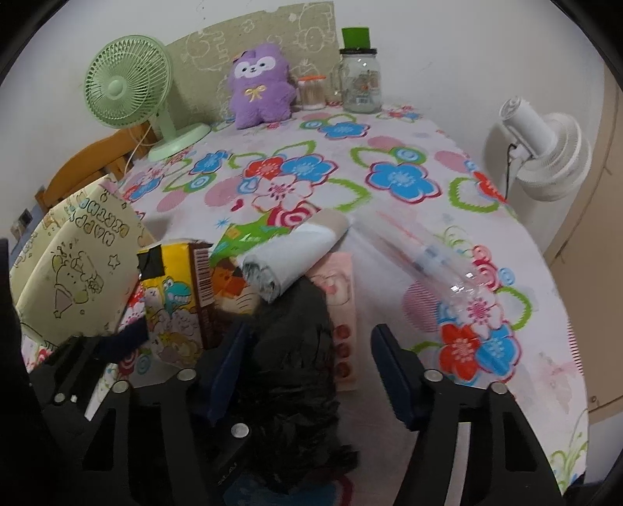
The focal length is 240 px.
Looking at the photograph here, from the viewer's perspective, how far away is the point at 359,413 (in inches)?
4.21

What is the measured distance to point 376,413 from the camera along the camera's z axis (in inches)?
4.15

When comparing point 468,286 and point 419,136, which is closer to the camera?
point 468,286

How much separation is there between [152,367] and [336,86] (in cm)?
60.4

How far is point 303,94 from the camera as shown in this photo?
1.359 feet

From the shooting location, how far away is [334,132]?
0.336 meters

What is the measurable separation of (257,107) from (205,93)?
0.232m

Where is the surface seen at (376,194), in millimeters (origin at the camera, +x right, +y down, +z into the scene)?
(64, -69, 216)

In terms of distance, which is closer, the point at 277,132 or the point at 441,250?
the point at 441,250

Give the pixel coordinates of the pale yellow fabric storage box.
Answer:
(74, 272)

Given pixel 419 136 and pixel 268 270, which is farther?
pixel 419 136

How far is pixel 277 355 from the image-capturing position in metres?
0.098

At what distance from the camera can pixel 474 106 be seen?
1.409 feet

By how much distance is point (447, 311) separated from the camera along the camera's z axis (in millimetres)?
134

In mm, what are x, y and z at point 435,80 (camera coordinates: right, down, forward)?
(317, -470, 405)

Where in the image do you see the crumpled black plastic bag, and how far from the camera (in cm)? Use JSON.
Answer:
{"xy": [296, 358], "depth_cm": 9.8}

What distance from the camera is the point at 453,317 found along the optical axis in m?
0.131

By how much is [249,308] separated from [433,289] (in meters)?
0.113

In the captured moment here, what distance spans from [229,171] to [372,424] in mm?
317
